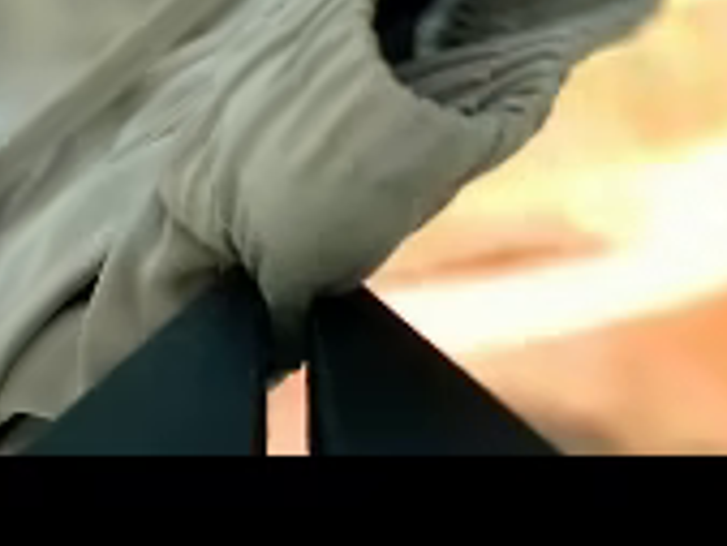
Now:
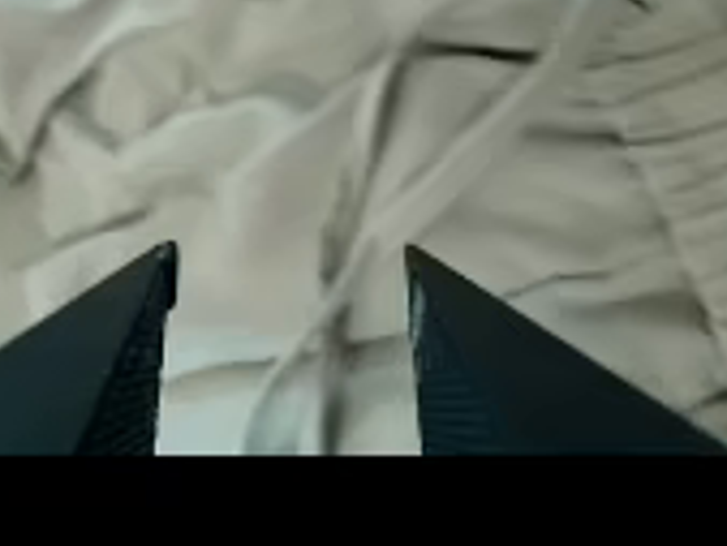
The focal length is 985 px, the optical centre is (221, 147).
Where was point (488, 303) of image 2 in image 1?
on the gripper
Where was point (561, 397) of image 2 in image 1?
on the gripper
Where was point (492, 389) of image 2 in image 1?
on the gripper
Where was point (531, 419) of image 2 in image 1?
on the gripper
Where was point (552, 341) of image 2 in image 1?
on the gripper
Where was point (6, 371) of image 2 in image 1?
on the gripper
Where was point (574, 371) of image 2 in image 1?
on the gripper
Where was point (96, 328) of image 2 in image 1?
on the gripper
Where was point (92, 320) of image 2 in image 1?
on the gripper
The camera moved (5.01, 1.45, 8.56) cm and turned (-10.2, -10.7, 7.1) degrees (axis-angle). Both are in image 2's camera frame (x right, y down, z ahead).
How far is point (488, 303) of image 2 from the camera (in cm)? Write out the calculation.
In image 1: it moves with the camera, so can't triangulate
Depth by eye ≈ 14.6 cm
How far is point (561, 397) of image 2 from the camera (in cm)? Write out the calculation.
In image 1: it moves with the camera, so can't triangulate
Depth by eye ≈ 11.6 cm
